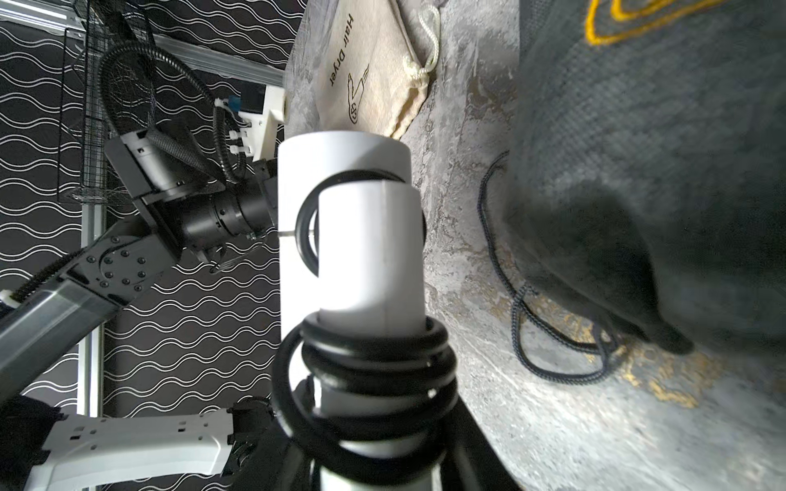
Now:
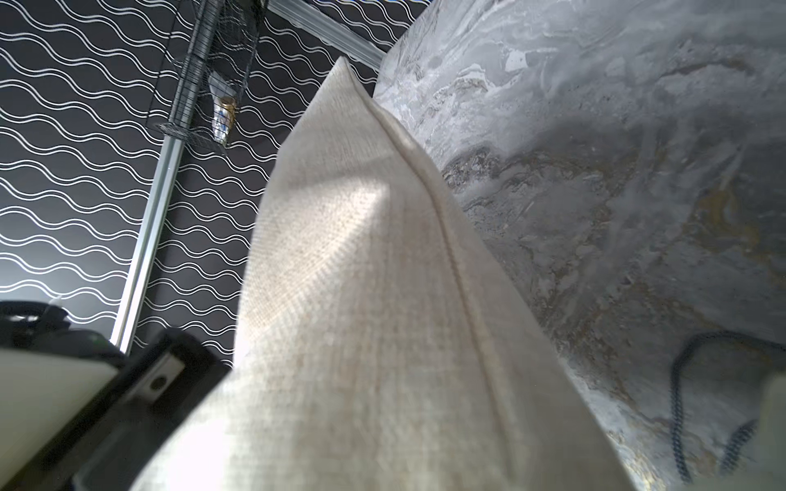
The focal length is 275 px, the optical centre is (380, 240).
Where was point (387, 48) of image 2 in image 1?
[283, 65]
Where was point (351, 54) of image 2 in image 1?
[253, 80]
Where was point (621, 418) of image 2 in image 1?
[468, 263]
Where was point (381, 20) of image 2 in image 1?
[270, 42]
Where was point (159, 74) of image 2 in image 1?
[59, 148]
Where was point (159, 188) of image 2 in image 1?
hidden
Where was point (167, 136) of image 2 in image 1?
[85, 205]
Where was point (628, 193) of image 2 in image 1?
[437, 103]
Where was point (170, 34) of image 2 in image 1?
[61, 108]
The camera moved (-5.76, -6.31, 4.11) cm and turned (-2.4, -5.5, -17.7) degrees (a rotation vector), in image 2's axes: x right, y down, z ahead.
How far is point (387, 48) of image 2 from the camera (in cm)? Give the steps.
Match in image 1: (283, 65)
Lens distortion: small, but non-square pixels can throw off triangulation
Estimated depth: about 72.2 cm
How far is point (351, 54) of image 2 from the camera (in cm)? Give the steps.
Match in image 1: (253, 80)
Lens distortion: small, but non-square pixels can throw off triangulation
Estimated depth: about 73.7 cm
